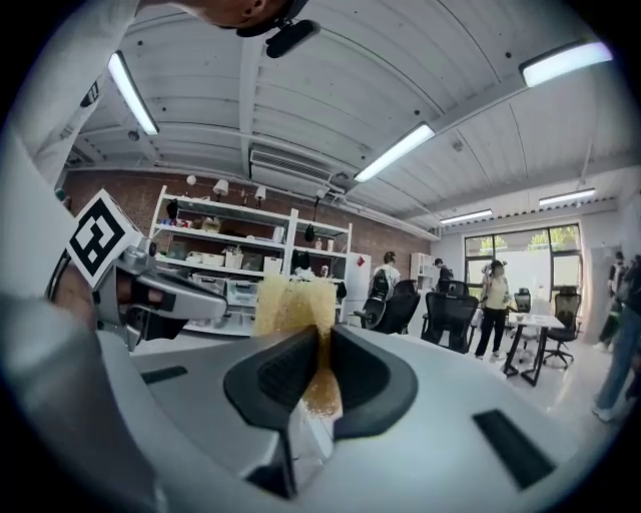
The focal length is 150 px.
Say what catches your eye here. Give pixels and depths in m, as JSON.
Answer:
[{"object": "sponge", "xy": [291, 307], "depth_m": 0.105}]

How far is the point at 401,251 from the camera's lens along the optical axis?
397.0 centimetres

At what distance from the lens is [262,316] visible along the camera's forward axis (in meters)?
0.106

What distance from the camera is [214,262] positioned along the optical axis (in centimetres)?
163.7

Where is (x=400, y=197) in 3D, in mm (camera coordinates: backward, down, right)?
(-2986, -1168, 1632)

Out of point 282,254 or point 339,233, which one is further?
point 339,233

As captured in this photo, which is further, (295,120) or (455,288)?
(295,120)

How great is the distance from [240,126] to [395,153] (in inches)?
70.64

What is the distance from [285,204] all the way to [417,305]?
8.512ft

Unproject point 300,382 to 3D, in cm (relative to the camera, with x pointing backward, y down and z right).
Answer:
(-8.1, 8.8, -1.7)

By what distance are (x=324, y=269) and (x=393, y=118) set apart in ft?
7.212

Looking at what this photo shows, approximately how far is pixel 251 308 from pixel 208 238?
3.751 ft

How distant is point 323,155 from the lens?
1.981 meters

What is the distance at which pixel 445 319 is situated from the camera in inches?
45.34

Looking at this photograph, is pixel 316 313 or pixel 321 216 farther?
pixel 321 216

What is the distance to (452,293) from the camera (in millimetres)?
1113

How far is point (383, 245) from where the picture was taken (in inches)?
145.97

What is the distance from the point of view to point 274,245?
1.976 meters
